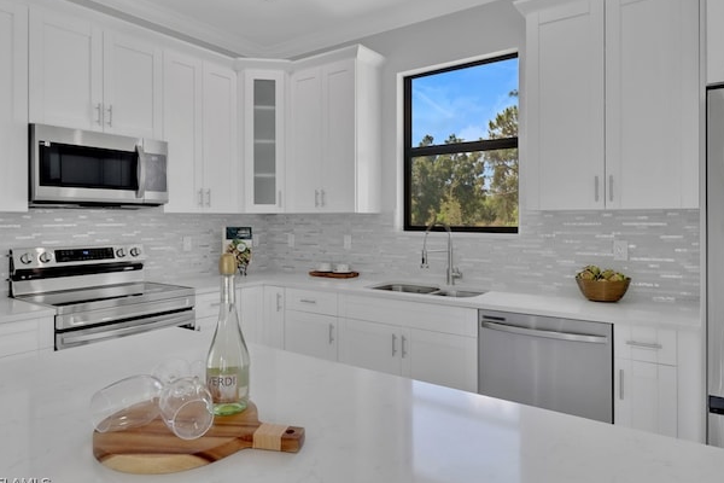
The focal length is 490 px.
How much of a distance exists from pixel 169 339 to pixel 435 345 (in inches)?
62.9

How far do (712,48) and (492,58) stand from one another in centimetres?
149

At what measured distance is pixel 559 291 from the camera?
3055 mm

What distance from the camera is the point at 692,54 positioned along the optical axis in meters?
2.36

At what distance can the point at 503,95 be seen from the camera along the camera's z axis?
11.0ft

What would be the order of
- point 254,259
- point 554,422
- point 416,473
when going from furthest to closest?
point 254,259 > point 554,422 > point 416,473

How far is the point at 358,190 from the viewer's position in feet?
11.8

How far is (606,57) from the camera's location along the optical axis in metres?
2.58

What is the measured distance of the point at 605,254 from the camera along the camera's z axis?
2902mm

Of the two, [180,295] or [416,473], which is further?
[180,295]

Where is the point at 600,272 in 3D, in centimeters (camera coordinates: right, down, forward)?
(134, 17, 279)

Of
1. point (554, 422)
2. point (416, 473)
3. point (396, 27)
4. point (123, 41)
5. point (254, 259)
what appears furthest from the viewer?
point (254, 259)

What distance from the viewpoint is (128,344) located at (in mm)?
1663

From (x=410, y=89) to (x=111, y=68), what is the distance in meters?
2.07

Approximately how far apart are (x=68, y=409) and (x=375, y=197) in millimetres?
2871

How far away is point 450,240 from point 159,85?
2237 mm

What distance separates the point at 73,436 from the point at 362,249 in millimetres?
3050

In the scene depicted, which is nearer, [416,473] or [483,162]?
[416,473]

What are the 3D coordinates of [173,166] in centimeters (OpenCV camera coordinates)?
(-131, -52, 339)

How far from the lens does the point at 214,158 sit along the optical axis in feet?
12.0

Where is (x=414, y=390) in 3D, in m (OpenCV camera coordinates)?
(0.13, 0.38, 1.24)

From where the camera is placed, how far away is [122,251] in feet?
11.1
